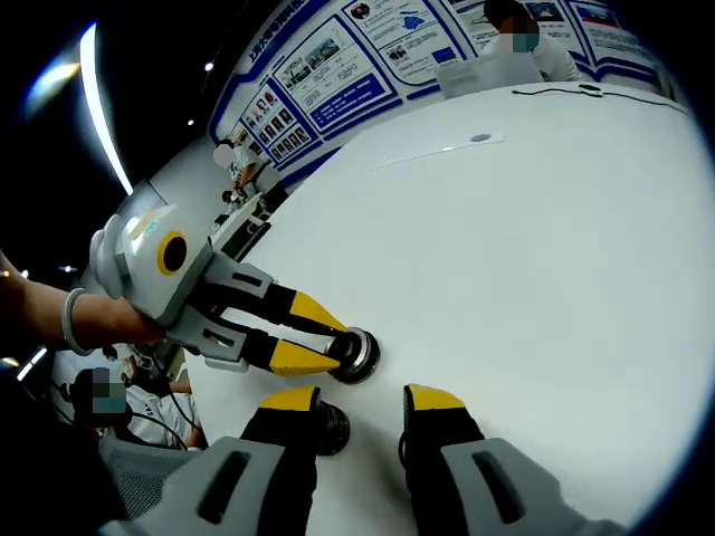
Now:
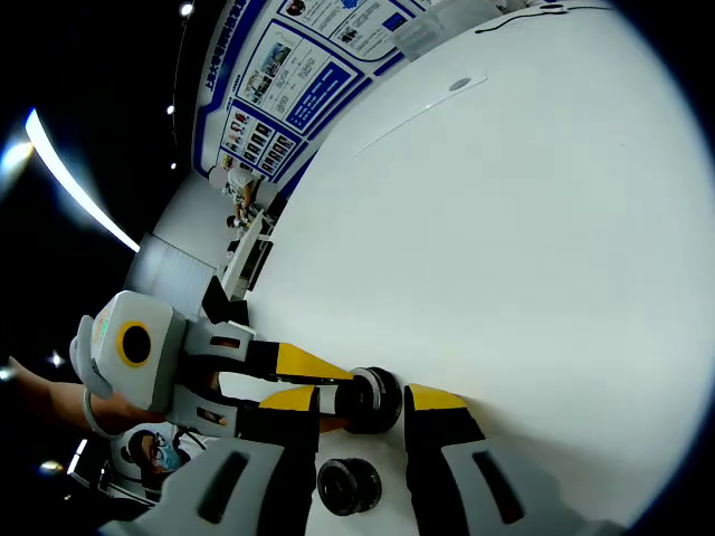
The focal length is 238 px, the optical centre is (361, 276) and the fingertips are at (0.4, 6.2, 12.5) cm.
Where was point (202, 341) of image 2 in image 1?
[225, 273]
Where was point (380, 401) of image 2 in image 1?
[363, 359]
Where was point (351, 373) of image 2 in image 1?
[348, 329]
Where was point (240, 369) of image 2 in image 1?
[251, 307]
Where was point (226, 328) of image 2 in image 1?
[248, 268]
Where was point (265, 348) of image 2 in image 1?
[282, 293]
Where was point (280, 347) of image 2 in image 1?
[297, 295]
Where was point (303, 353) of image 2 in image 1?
[316, 305]
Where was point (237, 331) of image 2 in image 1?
[259, 272]
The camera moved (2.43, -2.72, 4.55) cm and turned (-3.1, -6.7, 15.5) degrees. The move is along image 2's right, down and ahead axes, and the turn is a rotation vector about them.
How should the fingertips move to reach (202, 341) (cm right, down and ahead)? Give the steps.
In image 1: (225, 273)
Lens distortion: too large to triangulate
Depth by eye ≈ 13.2 cm
Right of the camera ≈ -10.9 cm
Down from the camera ≈ 4.4 cm
Offset = (right, down, depth) - fingertips = (-10.9, 4.4, 13.2) - (0.4, 6.2, 12.5) = (-11.3, -1.8, 0.7) cm
If I closed now, would that point be between the fingertips? no
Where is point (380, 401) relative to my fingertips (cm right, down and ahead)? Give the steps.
In image 1: (363, 359)
Lens distortion: too large to triangulate
Depth by eye ≈ 11.3 cm
Right of the camera ≈ 1.0 cm
Down from the camera ≈ 6.6 cm
Offset = (right, down, depth) - fingertips = (1.0, 6.6, 11.3) - (0.4, 6.2, 12.5) = (0.6, 0.4, -1.2) cm
If I closed now, would that point be between the fingertips? yes
